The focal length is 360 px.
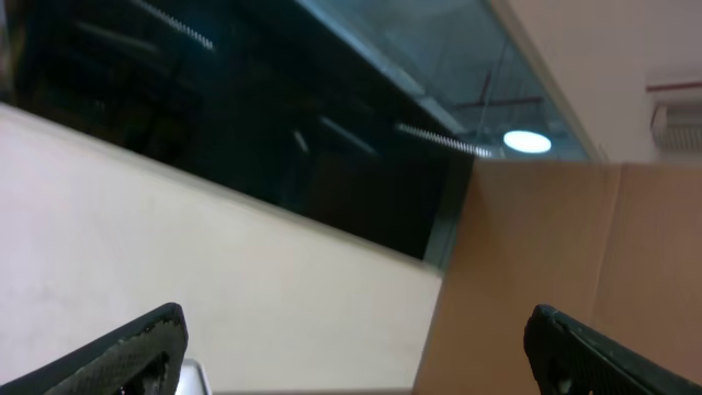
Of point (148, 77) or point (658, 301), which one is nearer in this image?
point (148, 77)

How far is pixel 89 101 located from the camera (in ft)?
2.086

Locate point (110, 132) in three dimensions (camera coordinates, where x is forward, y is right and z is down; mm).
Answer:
(655, -452, -123)

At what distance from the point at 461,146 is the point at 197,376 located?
1169mm

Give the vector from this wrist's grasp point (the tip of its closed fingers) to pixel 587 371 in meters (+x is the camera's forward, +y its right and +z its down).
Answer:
(-0.023, 0.049, 0.002)

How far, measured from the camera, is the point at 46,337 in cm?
49.3

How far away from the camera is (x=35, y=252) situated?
472mm

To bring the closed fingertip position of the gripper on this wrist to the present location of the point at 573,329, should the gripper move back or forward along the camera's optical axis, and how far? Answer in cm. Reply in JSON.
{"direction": "back", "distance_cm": 1.8}

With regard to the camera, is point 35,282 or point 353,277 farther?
point 353,277

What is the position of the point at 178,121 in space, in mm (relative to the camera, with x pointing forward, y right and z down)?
(741, -367, -162)

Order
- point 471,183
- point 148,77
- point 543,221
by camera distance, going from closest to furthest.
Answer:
point 148,77
point 543,221
point 471,183

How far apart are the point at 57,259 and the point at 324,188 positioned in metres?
0.624

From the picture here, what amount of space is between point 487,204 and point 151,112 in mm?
997

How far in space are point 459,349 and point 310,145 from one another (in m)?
0.762

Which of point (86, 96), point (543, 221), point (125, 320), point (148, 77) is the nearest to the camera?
point (125, 320)

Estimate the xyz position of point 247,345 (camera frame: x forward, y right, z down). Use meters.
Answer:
(0.721, -0.216, 0.297)

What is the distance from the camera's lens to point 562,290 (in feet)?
3.180

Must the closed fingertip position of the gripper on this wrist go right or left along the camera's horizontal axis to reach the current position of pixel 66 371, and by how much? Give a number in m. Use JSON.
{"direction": "left", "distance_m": 0.050}

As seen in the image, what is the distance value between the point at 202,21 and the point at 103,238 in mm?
507

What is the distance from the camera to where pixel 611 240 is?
937 millimetres

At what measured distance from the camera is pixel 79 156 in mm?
498

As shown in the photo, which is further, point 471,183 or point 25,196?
point 471,183

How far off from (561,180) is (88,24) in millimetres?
1210

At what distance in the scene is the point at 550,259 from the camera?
1.014 metres

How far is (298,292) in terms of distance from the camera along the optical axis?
0.791 metres

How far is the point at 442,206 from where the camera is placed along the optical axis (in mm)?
1333

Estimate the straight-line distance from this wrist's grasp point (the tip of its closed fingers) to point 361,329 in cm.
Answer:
91.8
